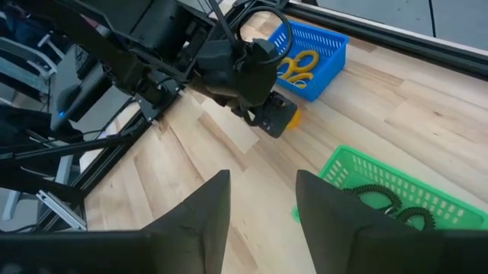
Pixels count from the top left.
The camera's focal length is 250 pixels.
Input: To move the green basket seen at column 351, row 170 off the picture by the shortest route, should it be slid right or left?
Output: right
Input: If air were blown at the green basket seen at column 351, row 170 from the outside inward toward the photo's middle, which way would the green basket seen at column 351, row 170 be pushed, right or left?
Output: left
